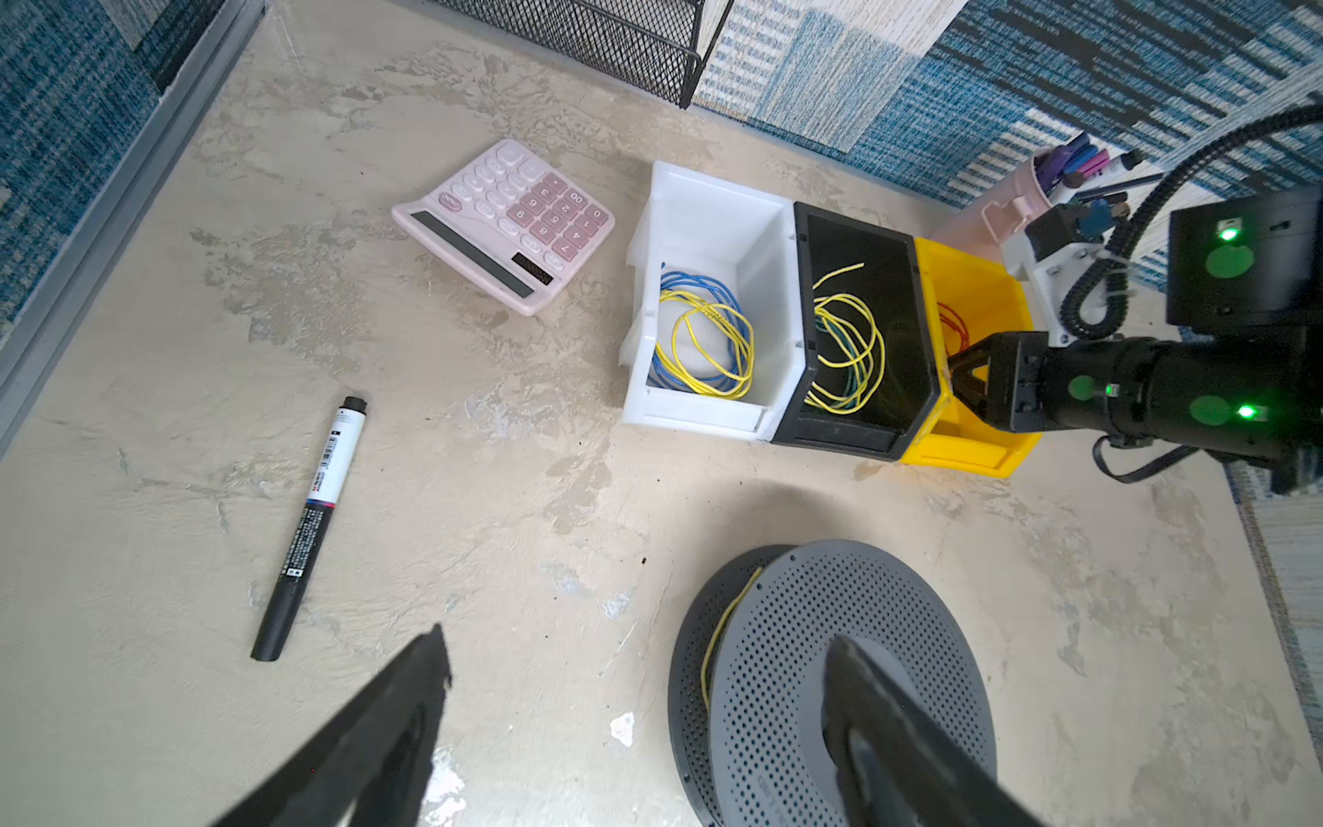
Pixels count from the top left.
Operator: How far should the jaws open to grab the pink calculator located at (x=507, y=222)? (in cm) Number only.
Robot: 11.9
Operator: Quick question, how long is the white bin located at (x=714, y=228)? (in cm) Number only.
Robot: 18.3
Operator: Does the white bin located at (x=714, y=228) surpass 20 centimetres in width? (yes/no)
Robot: No
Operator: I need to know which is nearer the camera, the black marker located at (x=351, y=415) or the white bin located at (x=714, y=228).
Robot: black marker
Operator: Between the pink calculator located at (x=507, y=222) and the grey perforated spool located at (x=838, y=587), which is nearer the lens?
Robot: grey perforated spool
